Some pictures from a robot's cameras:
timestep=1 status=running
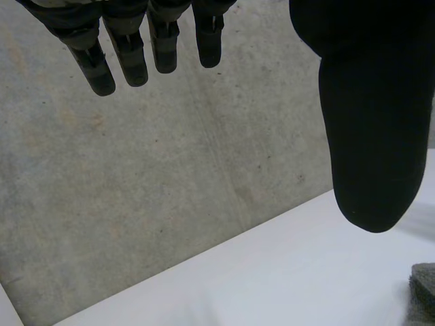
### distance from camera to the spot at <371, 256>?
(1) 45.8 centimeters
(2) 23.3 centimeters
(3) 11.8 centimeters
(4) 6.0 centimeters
1

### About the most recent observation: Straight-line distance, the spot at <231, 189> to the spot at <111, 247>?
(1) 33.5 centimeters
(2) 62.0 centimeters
1

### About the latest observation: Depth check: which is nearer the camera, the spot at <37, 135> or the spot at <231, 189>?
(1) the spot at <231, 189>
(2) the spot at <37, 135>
2

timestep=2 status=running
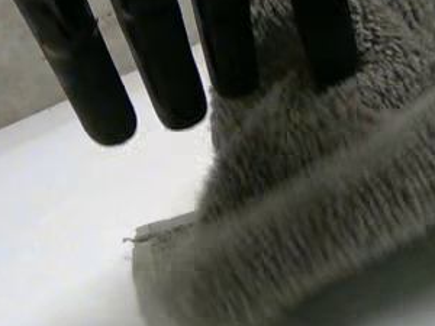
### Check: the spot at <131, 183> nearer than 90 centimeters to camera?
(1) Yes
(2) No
1

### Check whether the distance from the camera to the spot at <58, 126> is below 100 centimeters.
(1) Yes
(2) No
1

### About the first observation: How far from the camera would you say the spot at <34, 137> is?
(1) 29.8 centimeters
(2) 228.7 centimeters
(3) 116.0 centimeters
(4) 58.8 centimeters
4

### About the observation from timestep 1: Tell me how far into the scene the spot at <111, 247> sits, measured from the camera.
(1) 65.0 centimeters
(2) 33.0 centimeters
1

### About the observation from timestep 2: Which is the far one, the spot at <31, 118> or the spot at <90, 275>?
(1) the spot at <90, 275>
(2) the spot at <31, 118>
2

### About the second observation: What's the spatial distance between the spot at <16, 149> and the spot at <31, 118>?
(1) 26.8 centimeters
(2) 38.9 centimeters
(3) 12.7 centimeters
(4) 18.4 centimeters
4

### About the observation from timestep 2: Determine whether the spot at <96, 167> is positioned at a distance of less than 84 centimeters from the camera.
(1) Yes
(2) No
1

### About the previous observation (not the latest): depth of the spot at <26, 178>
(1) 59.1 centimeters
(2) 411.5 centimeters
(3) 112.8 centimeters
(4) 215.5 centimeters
1

